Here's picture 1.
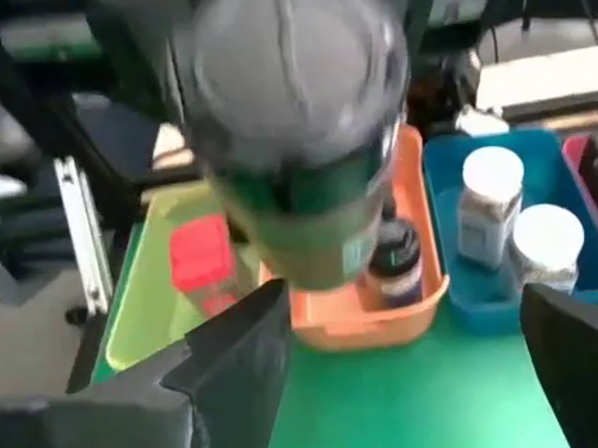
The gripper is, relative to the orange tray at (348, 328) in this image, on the right.
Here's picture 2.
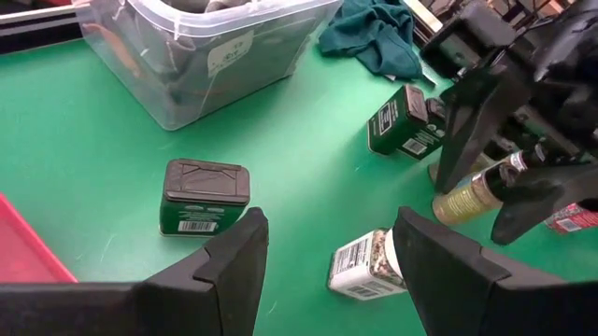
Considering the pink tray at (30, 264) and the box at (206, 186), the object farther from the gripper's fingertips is the pink tray.
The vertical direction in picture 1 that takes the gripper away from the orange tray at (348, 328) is up.
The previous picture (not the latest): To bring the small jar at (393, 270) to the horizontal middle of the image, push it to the left.
